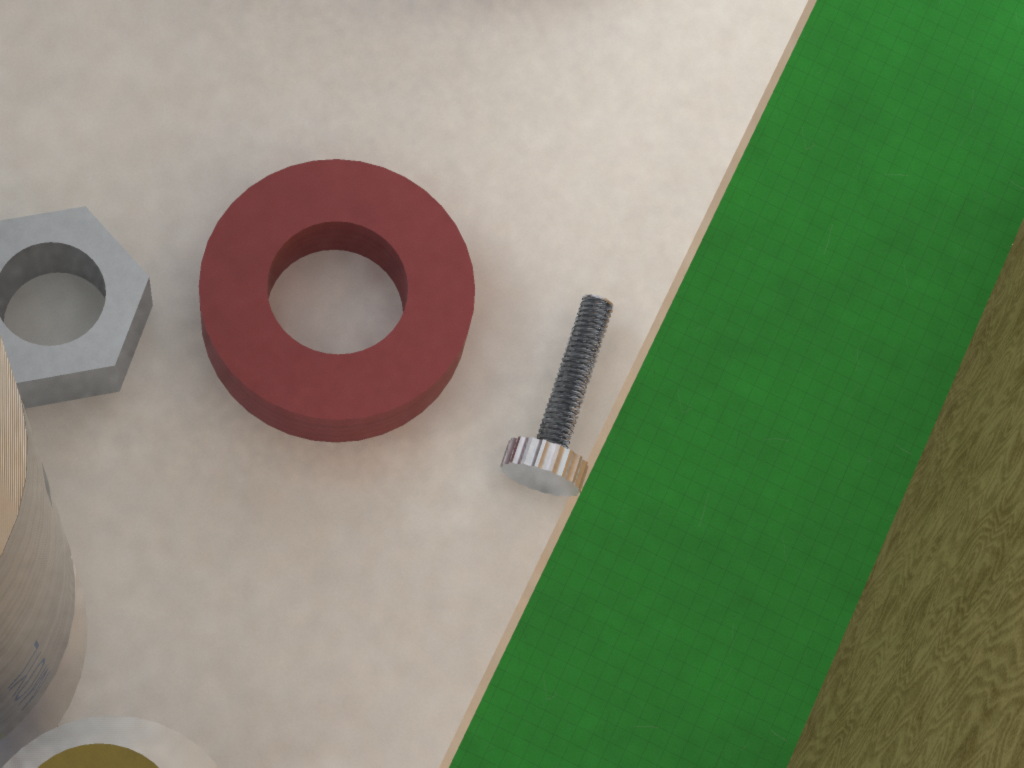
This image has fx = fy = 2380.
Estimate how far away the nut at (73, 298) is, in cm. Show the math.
Real size ≈ 4.2 cm
Opposite edges: (59, 211), (89, 396)
Size in pixels = √((89 - 59)² + (396 - 211)²) = 187 px
Depth = focal length × real size / size in pixels = 2380 × 4.2 / 187 = 53.5 cm
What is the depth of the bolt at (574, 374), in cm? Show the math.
Real size ≈ 4.8 cm
Opposite edges: (536, 489), (601, 296)
Size in pixels = √((601 - 536)² + (489 - 296)²) = 204 px
Depth = focal length × real size / size in pixels = 2380 × 4.8 / 204 = 56.0 cm
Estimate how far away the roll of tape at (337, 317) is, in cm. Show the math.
Real size ≈ 6.5 cm
Opposite edges: (337, 159), (337, 442)
Size in pixels = 442 - 159 = 283 px
Depth = focal length × real size / size in pixels = 2380 × 6.5 / 283 = 54.7 cm
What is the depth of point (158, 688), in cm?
52.9
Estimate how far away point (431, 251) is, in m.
0.546
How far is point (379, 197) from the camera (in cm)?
54.8
